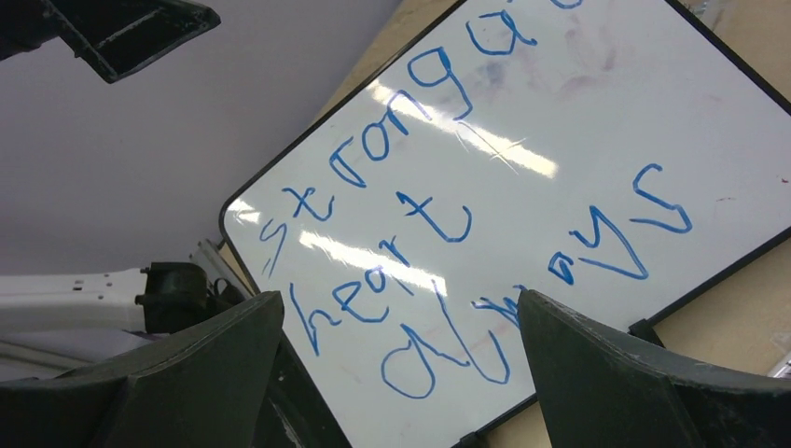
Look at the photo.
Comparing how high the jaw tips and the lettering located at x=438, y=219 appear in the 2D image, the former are lower.
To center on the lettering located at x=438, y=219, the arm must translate right.
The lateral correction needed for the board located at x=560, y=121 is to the right.
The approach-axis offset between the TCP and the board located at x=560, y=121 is 19.4 cm.
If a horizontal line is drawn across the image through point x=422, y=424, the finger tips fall above it.
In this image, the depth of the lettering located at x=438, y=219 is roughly 33.4 cm.
